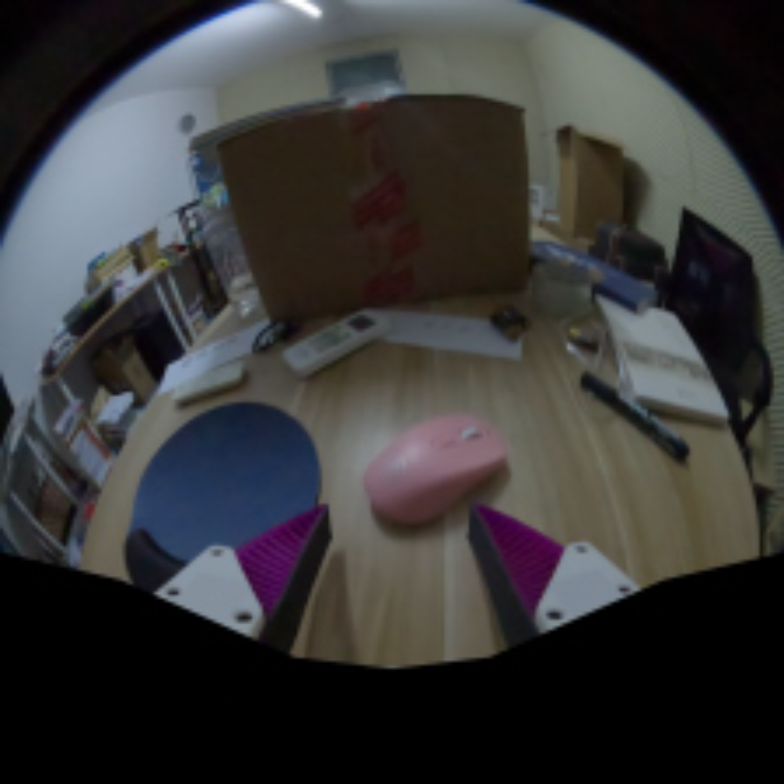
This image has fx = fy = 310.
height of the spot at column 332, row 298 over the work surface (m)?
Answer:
around 0.031 meters
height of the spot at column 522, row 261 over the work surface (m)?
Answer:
around 0.054 meters
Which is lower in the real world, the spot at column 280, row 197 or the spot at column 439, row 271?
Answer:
the spot at column 439, row 271
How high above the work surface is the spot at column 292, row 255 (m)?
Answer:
around 0.110 meters
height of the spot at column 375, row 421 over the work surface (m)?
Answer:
around 0.000 meters
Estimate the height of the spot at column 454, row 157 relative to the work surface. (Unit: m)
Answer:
around 0.214 meters
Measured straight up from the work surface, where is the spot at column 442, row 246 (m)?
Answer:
around 0.087 meters
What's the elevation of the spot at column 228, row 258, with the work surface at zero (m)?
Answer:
around 0.118 meters
